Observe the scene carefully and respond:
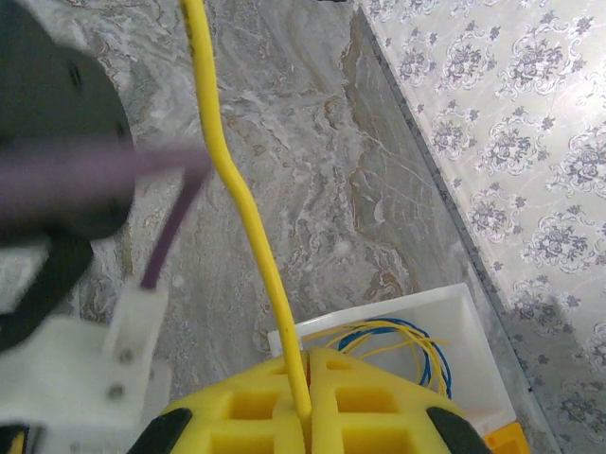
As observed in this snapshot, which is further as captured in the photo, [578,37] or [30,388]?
[578,37]

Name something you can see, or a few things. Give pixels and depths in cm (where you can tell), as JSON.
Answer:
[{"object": "cord", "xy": [248, 218]}, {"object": "white box", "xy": [478, 354], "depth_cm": 33.2}]

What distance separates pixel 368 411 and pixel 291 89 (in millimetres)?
440

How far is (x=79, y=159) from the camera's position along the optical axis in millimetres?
103

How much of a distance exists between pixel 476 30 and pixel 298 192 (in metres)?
0.27

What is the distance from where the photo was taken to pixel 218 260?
349 mm

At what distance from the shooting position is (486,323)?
0.44m

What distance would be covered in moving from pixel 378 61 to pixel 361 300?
355 millimetres

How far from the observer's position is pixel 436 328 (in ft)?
1.14

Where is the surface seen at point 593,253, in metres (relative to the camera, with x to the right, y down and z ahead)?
(0.282, 0.026, 0.357)

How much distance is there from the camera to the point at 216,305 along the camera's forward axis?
1.097ft

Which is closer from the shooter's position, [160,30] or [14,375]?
[14,375]

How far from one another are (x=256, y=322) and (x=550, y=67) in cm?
37.5

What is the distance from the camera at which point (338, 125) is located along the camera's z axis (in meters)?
0.46

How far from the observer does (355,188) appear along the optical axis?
0.44m

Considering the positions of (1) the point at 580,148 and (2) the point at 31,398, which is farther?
(1) the point at 580,148

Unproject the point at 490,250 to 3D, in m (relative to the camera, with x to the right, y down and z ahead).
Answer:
(0.232, 0.028, 0.456)

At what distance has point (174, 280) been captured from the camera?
329 millimetres
